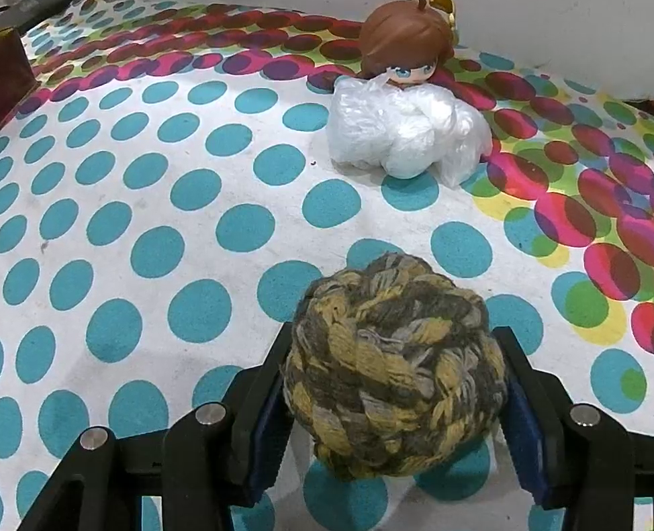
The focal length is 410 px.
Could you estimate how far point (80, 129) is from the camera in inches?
8.35

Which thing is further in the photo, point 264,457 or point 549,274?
point 549,274

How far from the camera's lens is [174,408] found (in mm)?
122

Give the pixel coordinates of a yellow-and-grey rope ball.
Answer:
(391,373)

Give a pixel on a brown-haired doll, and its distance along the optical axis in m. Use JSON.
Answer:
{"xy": [409, 49], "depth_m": 0.155}

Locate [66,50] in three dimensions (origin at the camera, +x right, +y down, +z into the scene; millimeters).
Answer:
(-252, -186, 289)

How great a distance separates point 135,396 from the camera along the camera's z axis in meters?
0.124

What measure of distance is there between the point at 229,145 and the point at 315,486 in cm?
15.3

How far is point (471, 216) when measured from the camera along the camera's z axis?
0.158m

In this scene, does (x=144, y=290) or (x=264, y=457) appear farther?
(x=144, y=290)

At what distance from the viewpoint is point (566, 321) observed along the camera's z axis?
0.423 ft

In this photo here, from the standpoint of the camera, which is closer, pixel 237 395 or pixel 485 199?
pixel 237 395

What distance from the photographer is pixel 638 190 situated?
6.37 inches

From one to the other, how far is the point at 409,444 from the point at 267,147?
0.492ft

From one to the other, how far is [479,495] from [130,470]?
0.301 feet

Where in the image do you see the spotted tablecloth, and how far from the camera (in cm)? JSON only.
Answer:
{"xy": [127, 244], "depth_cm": 16.0}

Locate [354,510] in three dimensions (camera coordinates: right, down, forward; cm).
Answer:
(0.5, 7.0, 10.2)

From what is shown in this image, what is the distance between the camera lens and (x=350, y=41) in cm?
24.7

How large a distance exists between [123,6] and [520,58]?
388mm

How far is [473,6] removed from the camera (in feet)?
0.729
